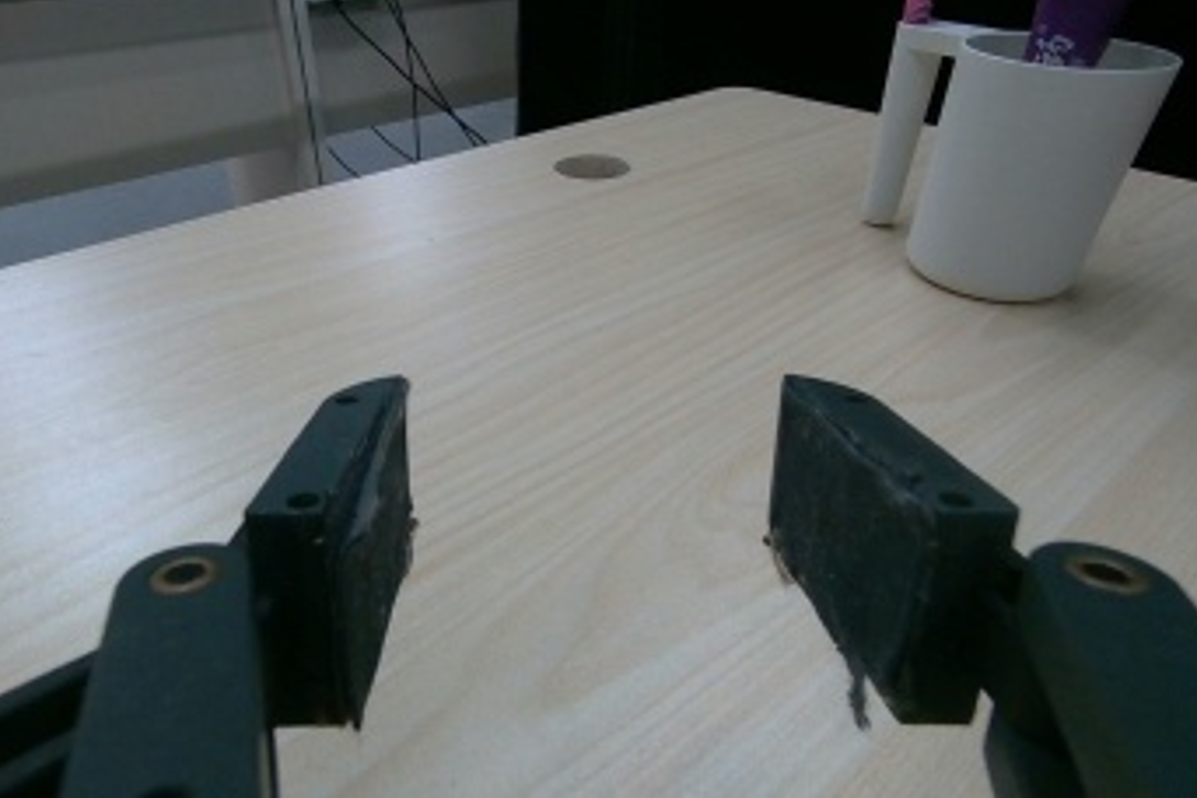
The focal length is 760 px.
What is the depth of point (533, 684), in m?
0.178
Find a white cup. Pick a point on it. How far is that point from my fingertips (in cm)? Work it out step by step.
Where the fingertips would meet: at (596, 429), depth ≈ 11.4 cm
White cup: at (1044, 124), depth ≈ 28.1 cm
Ahead = object depth − fingertip depth = 28.1 − 11.4 = 16.7 cm
Right of the fingertips ≈ 18.2 cm
Down from the fingertips ≈ -10.3 cm
Total distance = √(ahead² + right² + down²) = √(16.7² + 18.2² + (-10.3)²) = 26.8 cm
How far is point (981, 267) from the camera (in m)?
0.320
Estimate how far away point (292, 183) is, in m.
1.710
